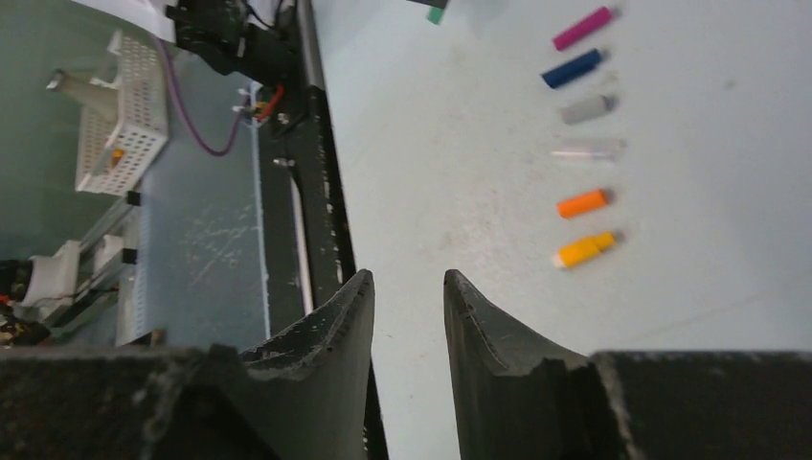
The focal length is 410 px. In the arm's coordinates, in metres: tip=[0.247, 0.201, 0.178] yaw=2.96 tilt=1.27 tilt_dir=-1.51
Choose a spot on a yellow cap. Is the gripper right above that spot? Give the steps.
Yellow cap: pixel (576, 253)
Going straight down, the gripper lands at: (561, 315)
Error right in the picture ≈ 0.018 m
Error up in the picture ≈ 0.039 m
Picture right, in the arm's axes = (cos(yaw), sin(yaw)) = (cos(2.96), sin(2.96)) = (-0.984, 0.181)
Picture up, in the arm's axes = (-sin(yaw), cos(yaw)) = (-0.181, -0.984)
Move = error right × picture right + error up × picture up = 0.018 × (-0.984, 0.181) + 0.039 × (-0.181, -0.984) = (-0.025, -0.035) m
Goal = tip + move = (0.247, 0.201) + (-0.025, -0.035) = (0.222, 0.166) m
Length of the move = √((-0.025)² + (-0.035)²) = 0.043 m
Lined up (within 0.02 m)? 0.043 ≥ 0.02, so no
